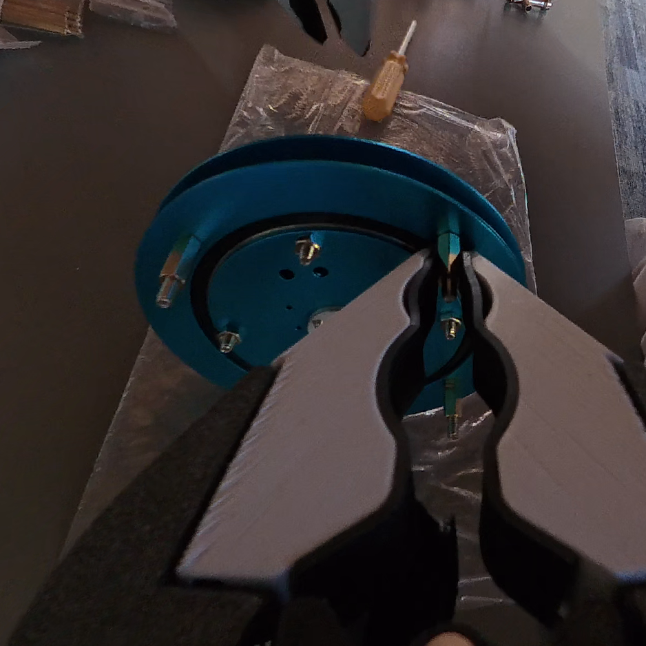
When the spot at (120, 273) and the spot at (415, 259) are compared by camera distance, the farther is the spot at (120, 273).
When the spot at (417, 315) and the spot at (321, 632) are compared by camera distance, the farther is the spot at (417, 315).
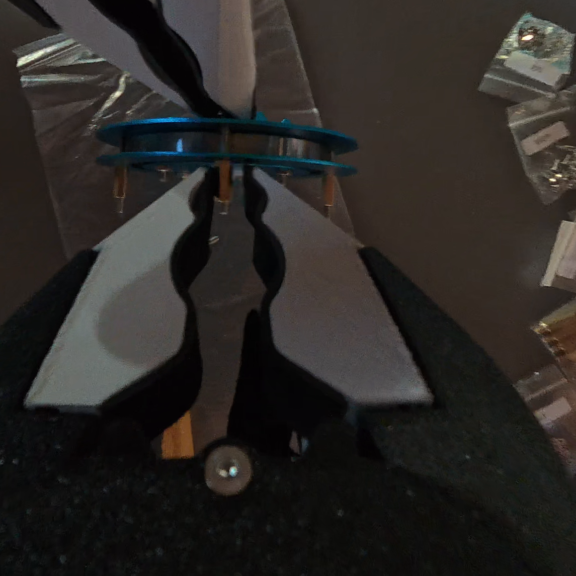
When the spot at (240, 138) and the spot at (455, 94) are compared by camera distance, the farther is the spot at (455, 94).
When the spot at (344, 336) and the spot at (103, 194) are compared by camera distance, the farther is the spot at (103, 194).
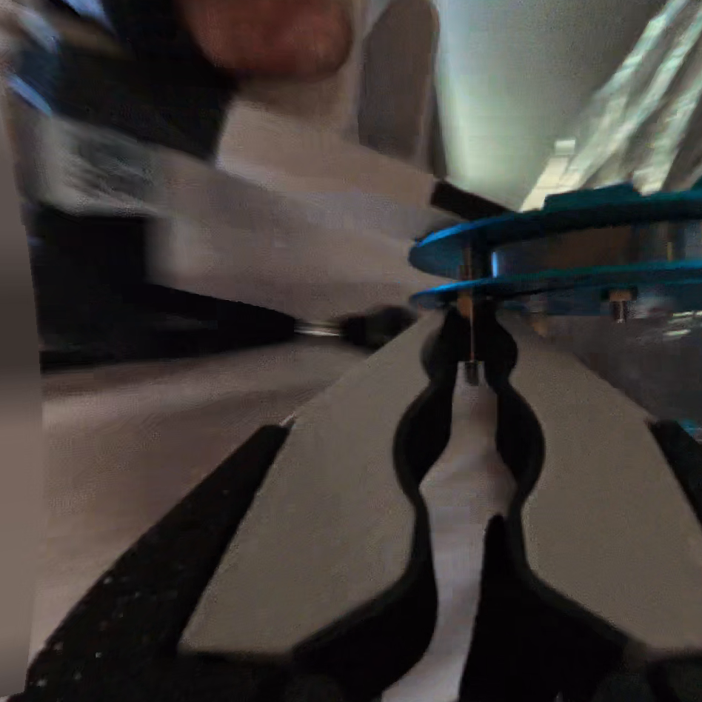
When the spot at (525, 349) and the spot at (444, 3) are compared by camera distance, the farther is the spot at (444, 3).
When the spot at (661, 666) and the spot at (485, 551) are compared by camera distance, the farther is the spot at (485, 551).
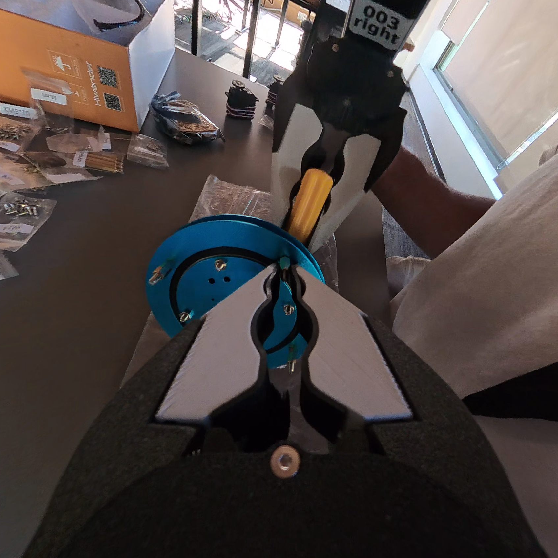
When the spot at (265, 178) and the spot at (231, 9) are compared by camera distance, the farther is the spot at (231, 9).
When the spot at (530, 377) and the spot at (337, 68) are compared by camera distance, the farther is the spot at (337, 68).
